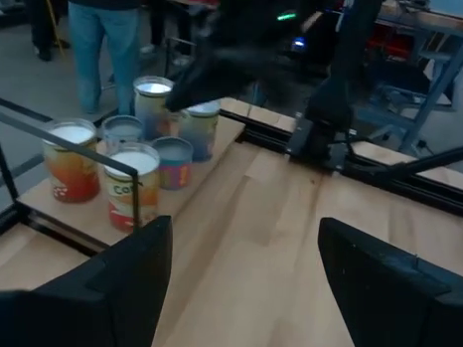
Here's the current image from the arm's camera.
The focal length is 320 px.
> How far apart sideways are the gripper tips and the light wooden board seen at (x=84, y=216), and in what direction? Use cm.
20.0 cm left.
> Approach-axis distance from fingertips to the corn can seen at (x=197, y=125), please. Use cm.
42.0 cm.
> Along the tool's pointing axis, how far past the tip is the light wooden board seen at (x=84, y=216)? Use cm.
29.8 cm.
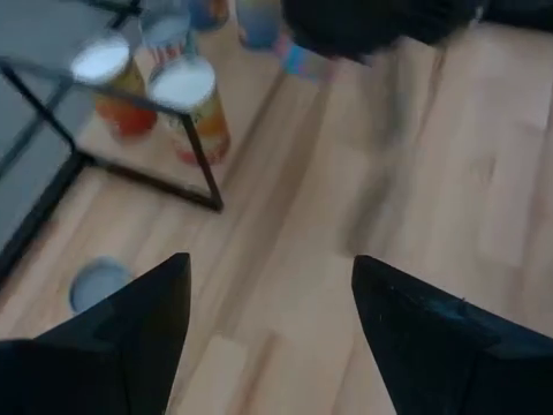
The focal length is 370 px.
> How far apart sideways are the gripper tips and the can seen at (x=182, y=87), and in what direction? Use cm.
7.0 cm left.
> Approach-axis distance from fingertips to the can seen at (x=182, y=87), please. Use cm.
27.2 cm.
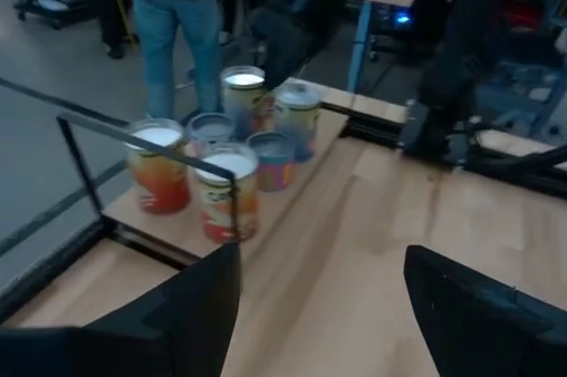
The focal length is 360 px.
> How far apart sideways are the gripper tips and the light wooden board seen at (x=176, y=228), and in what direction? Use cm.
15.8 cm left.
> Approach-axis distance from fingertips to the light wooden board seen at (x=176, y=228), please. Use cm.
30.8 cm.
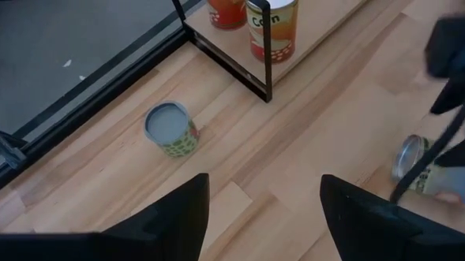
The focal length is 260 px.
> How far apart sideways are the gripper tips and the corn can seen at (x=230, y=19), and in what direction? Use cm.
3.7 cm left.
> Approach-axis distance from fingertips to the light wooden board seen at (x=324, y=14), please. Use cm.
36.4 cm.
